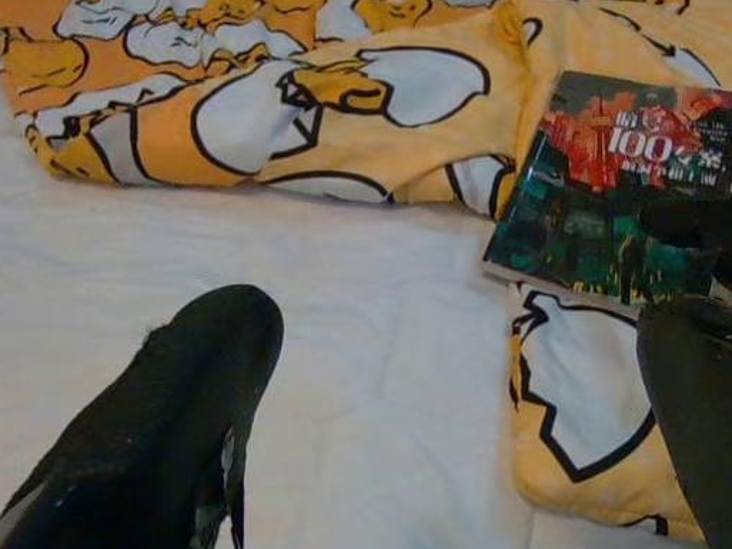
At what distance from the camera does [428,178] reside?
0.42m

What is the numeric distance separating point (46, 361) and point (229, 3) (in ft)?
1.62

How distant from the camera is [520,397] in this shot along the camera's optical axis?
31.0 centimetres

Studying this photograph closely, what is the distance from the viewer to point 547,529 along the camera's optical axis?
0.958 feet

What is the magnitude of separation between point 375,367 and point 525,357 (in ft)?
0.29

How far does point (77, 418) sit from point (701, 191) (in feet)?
1.31

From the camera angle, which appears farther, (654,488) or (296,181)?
(296,181)

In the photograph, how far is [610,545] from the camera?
294mm

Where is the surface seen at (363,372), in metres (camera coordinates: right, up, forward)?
(-0.001, -0.059, 0.350)

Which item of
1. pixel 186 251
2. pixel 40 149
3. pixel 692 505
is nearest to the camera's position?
pixel 692 505

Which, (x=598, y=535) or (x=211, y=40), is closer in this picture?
(x=598, y=535)

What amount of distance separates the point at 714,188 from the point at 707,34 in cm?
27.9

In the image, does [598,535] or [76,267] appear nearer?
[598,535]

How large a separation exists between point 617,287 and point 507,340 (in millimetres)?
75

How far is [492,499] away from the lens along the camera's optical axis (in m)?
0.30

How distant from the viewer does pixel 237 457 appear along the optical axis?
8.5cm

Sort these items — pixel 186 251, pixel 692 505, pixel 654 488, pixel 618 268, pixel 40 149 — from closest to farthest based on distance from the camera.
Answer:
1. pixel 692 505
2. pixel 654 488
3. pixel 618 268
4. pixel 186 251
5. pixel 40 149

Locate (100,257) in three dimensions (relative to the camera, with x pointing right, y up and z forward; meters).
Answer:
(-0.192, 0.012, 0.441)

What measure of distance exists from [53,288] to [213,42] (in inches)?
13.32

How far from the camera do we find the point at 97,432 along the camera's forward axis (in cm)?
6.4

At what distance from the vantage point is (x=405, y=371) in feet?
1.14

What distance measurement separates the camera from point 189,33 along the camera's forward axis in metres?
0.66

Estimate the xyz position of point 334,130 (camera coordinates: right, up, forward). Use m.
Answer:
(-0.023, 0.106, 0.433)
